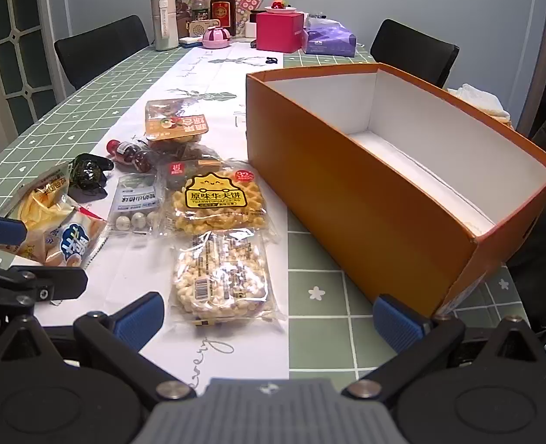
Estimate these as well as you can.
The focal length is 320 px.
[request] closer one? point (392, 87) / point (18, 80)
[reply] point (392, 87)
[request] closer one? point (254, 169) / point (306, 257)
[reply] point (306, 257)
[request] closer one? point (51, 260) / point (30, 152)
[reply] point (51, 260)
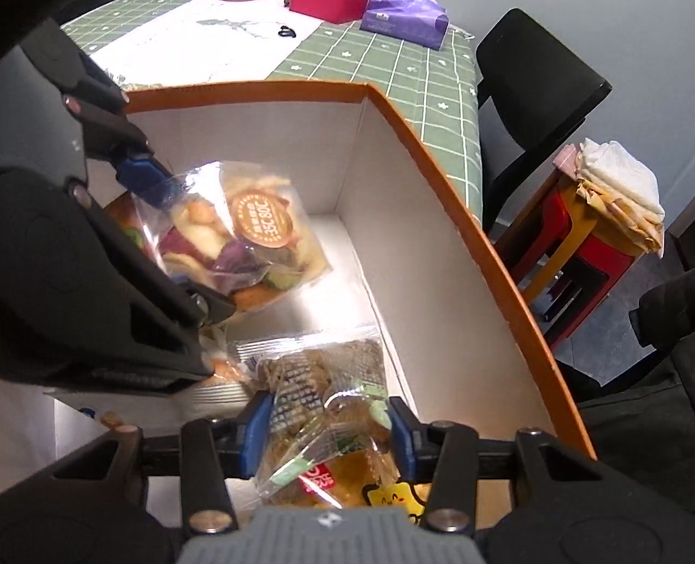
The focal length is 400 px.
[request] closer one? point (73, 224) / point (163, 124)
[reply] point (73, 224)
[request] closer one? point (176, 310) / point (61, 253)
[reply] point (61, 253)
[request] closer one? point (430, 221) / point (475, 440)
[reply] point (475, 440)
